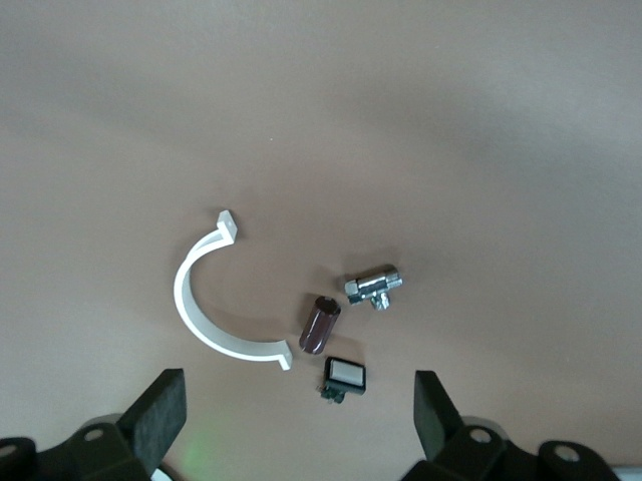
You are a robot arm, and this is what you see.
The brown cylinder measures 0.029m across.
The physical length of the brown cylinder comes to roughly 0.067m.
Looking through the camera, the brown cylinder is about 0.414m away.
The distance of the brown cylinder at x=319, y=323 from the metal fitting at x=373, y=287 is about 0.071m.
